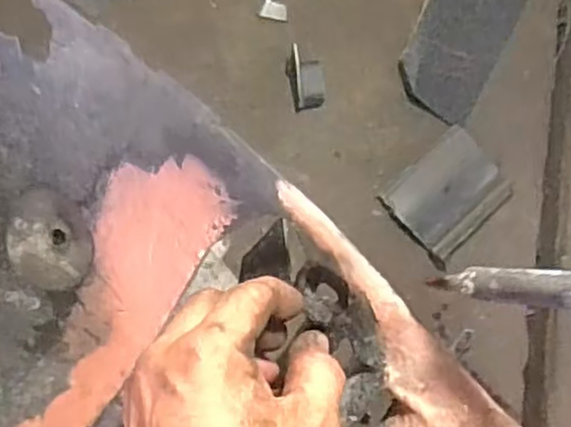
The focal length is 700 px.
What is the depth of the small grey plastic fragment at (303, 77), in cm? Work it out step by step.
Opposite edges: (294, 42), (307, 110)
True size ≈ 4.9 cm
Size in pixels = √((307 − 294)² + (110 − 42)²) = 69 px
Depth = focal length × true size ÷ size in pixels = 700 × 4.9 ÷ 69 = 49.7 cm
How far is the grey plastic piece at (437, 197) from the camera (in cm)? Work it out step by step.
Opposite edges: (408, 235), (490, 158)
True size ≈ 8.3 cm
Size in pixels = √((490 − 408)² + (235 − 158)²) = 112 px
Depth = focal length × true size ÷ size in pixels = 700 × 8.3 ÷ 112 = 51.9 cm
